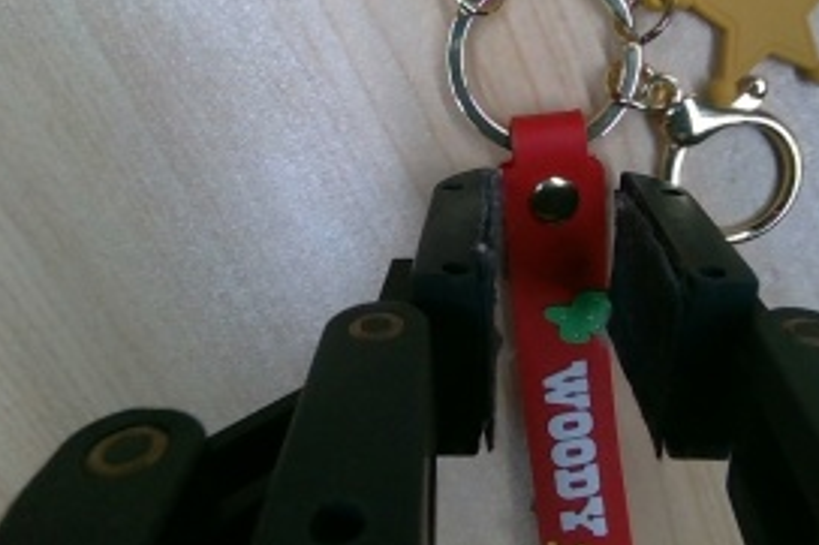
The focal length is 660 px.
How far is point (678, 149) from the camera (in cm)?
10.8
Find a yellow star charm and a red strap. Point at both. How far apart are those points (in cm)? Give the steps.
Yellow star charm: at (757, 4), depth ≈ 10.3 cm
Red strap: at (558, 251), depth ≈ 9.0 cm
Gap in the image plane ≈ 5.0 cm
Depth gap = 10.3 - 9.0 = 1.3 cm
Distance = sqrt(gap in the image plane^2 + depth gap^2) = sqrt(5.0^2 + 1.3^2) = 5.2 cm
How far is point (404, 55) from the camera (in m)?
0.105
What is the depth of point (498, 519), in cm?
12.7
